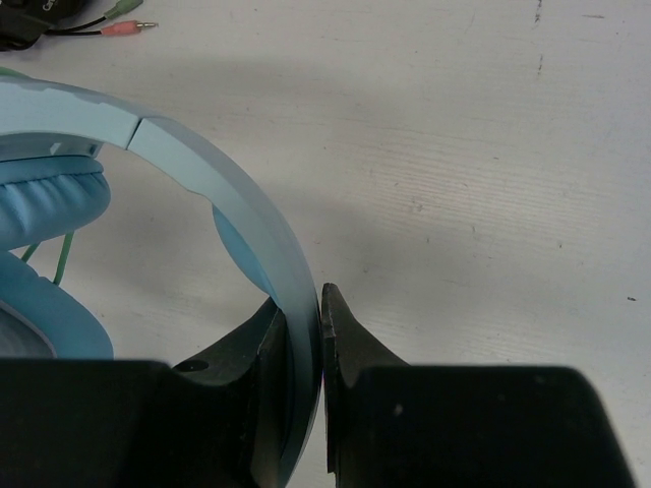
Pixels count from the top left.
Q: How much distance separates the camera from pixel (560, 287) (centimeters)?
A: About 25.2cm from the camera.
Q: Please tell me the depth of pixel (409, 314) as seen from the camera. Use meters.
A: 0.278m from the camera.
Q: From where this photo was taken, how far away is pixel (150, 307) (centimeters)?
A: Estimated at 33.3cm.
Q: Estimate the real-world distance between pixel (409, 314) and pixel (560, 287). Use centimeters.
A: Around 9.8cm.
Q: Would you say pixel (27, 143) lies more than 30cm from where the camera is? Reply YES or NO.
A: NO
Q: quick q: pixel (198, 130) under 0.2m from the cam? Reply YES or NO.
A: NO
